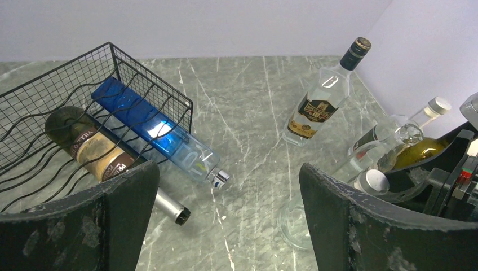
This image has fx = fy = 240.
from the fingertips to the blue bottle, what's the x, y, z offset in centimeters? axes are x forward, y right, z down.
(29.0, -9.9, 0.1)
